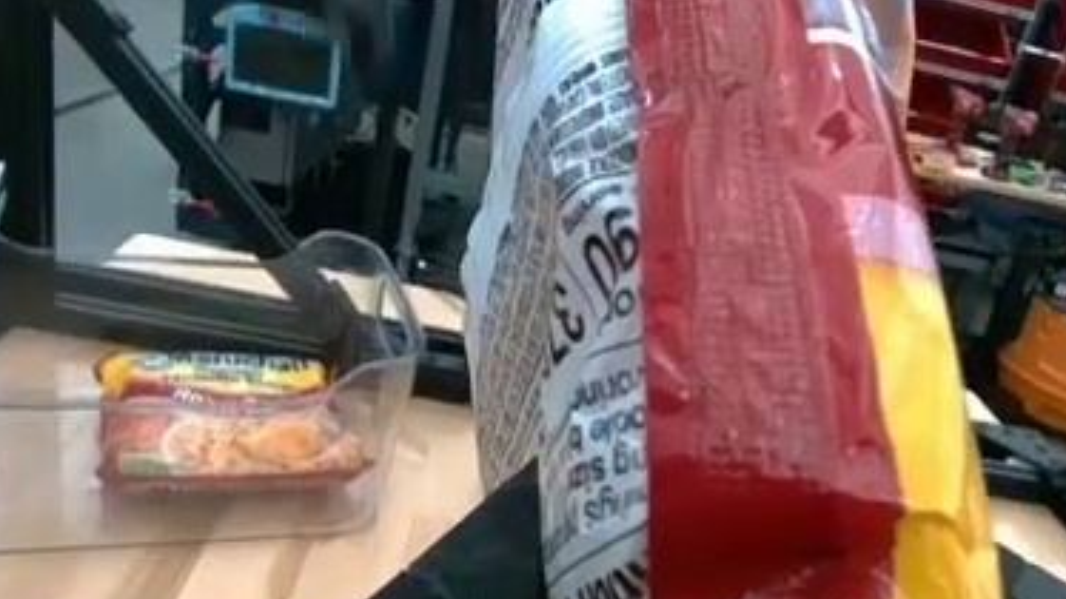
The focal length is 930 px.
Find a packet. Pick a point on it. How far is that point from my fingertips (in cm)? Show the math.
Where the fingertips would meet: at (673, 486), depth ≈ 10.9 cm
Packet: at (220, 423), depth ≈ 40.7 cm
Forward = object depth - fingertip depth = 40.7 - 10.9 = 29.8 cm
Right of the fingertips ≈ -17.1 cm
Down from the fingertips ≈ 2.3 cm
Distance = √(forward² + right² + down²) = √(29.8² + (-17.1)² + 2.3²) = 34.4 cm
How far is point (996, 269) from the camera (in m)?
2.848
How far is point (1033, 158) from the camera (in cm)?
316.8
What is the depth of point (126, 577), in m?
0.407
